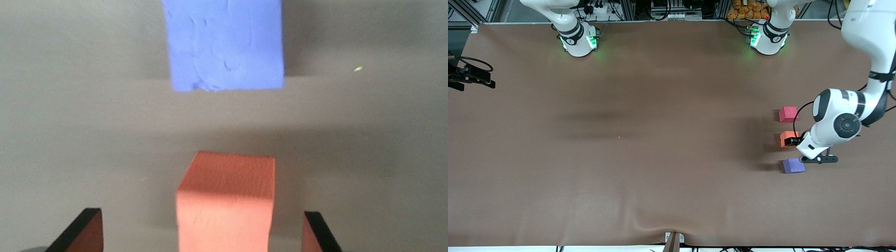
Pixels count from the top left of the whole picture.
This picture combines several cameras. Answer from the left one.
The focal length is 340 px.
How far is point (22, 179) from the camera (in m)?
0.297
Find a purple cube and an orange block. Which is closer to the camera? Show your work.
Purple cube: pixel (223, 32), depth ~ 18.0 cm
Orange block: pixel (226, 224), depth ~ 21.0 cm
Comparison: 18.0 < 21.0
Closer: purple cube
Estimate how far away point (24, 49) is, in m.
0.263
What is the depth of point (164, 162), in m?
0.273
